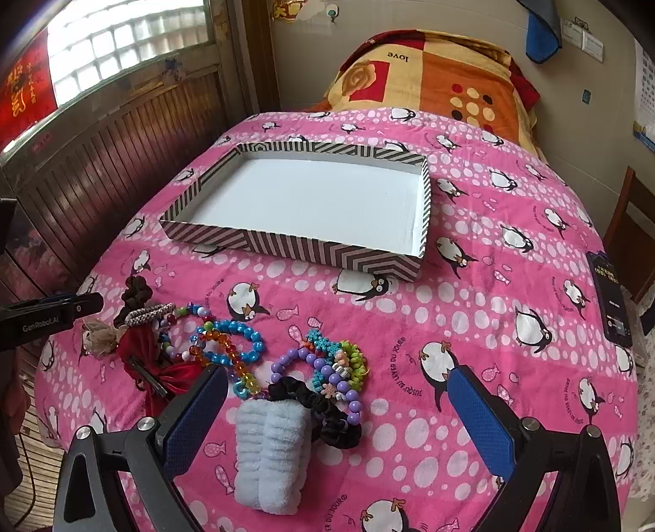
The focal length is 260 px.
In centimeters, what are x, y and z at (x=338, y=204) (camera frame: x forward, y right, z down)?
(33.9, 1.5, -8.1)

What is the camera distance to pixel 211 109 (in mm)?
617

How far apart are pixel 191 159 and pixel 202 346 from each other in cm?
63.5

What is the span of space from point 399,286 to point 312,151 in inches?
11.26

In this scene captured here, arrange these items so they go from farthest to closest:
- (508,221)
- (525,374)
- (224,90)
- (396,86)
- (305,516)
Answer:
(224,90)
(396,86)
(508,221)
(525,374)
(305,516)

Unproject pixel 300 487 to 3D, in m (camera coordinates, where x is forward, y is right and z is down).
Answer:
(0.128, -0.020, 0.146)

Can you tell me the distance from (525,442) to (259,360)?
202mm

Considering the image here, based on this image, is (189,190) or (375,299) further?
(189,190)

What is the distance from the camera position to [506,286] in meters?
0.24

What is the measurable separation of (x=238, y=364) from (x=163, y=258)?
0.677ft

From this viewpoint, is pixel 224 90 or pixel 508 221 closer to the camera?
pixel 508 221

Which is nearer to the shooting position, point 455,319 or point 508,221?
point 455,319

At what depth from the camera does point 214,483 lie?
0.14m

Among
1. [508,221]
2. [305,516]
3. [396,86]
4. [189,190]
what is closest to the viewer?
[305,516]

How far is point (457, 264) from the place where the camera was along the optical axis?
0.870ft

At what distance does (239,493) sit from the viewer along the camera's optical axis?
0.375ft

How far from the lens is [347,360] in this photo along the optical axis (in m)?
0.19

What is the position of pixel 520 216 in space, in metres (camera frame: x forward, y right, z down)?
(0.316, 0.291, -0.084)

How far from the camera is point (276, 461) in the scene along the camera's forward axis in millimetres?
126

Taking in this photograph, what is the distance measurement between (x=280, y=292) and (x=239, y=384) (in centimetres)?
9.9

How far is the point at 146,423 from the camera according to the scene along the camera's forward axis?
5.8cm

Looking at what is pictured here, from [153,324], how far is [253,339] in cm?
12.9

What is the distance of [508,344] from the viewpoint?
0.20 meters
